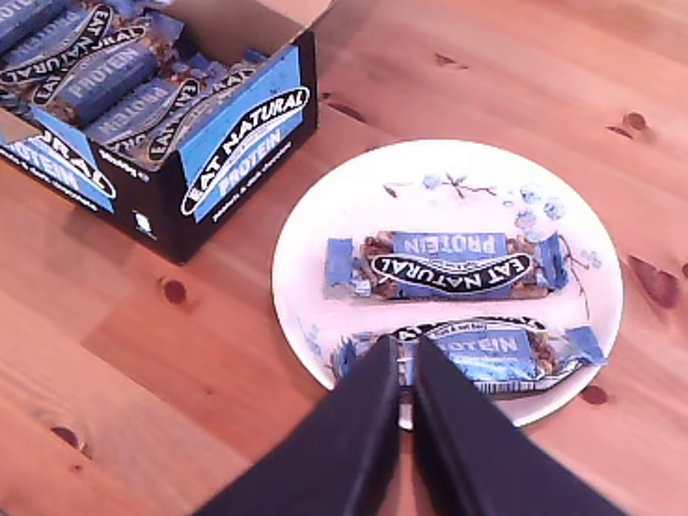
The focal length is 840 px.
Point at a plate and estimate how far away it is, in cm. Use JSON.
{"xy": [418, 185], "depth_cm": 53.5}
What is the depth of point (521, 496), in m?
0.084
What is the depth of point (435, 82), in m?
0.622
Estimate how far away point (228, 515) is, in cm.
8.0
